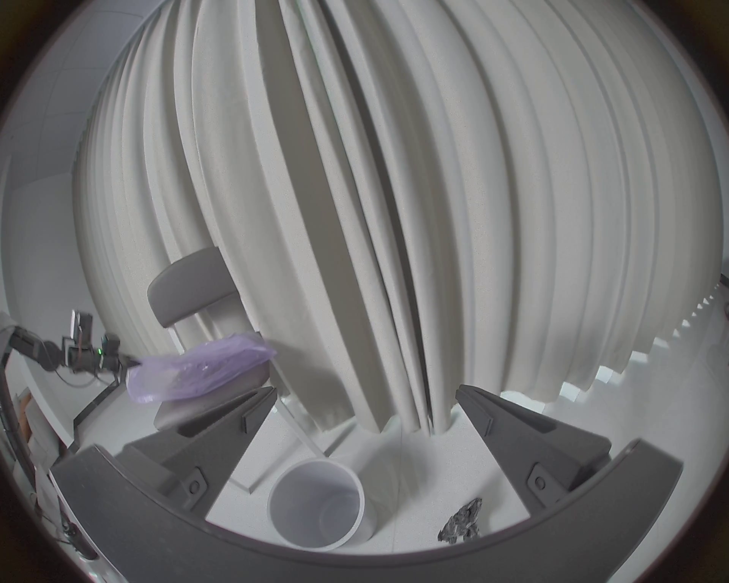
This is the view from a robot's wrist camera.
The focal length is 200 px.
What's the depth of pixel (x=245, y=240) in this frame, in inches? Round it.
Approx. 17in
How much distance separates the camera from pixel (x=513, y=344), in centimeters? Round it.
Approx. 47cm
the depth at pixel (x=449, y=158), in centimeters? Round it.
Approx. 34cm
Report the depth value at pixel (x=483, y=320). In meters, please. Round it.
Approx. 0.42m
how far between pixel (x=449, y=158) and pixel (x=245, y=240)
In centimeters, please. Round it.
Approx. 51cm
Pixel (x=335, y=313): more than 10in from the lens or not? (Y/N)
Y
